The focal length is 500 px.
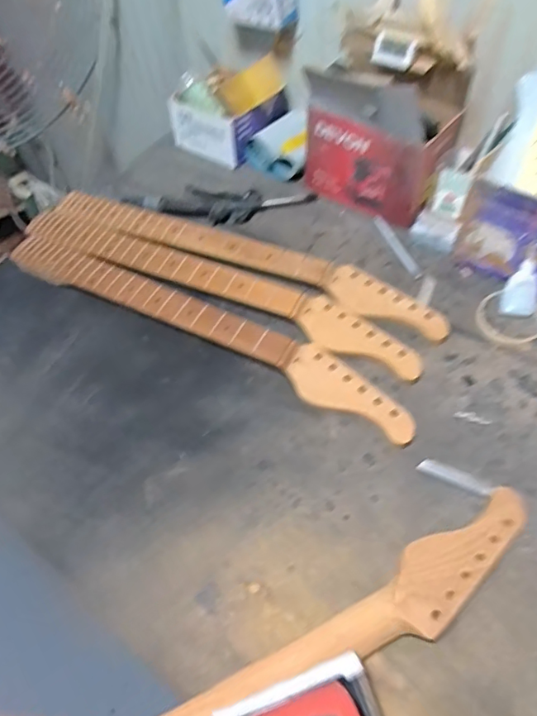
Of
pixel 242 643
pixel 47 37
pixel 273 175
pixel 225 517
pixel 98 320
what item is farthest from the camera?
pixel 47 37

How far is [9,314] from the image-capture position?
748mm

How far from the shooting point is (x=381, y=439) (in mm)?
596

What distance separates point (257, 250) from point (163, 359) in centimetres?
21.7

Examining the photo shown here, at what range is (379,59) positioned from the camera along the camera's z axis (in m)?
0.717

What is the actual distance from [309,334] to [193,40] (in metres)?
0.816

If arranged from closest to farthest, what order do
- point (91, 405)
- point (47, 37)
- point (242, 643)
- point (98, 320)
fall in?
point (242, 643) < point (91, 405) < point (98, 320) < point (47, 37)

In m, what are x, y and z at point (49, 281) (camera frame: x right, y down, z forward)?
(-0.336, -0.117, 0.772)

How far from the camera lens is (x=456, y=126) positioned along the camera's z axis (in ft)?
2.418

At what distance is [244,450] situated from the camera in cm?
60.4

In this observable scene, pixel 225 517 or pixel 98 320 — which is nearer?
pixel 225 517

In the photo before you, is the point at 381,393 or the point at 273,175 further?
the point at 273,175

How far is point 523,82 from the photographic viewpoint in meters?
0.644

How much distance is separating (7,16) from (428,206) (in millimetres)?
843

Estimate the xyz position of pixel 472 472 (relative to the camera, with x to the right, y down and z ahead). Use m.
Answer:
(0.231, 0.129, 0.568)

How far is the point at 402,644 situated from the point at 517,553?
0.153 metres

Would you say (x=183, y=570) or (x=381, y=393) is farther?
(x=381, y=393)

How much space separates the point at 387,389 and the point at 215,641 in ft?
1.135

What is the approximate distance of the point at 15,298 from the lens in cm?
76.3

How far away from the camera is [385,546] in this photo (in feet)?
1.749

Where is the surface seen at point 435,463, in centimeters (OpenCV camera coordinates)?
(19.2, 12.1, 57.5)

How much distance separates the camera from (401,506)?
55.6 cm

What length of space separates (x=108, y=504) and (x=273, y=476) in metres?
0.192
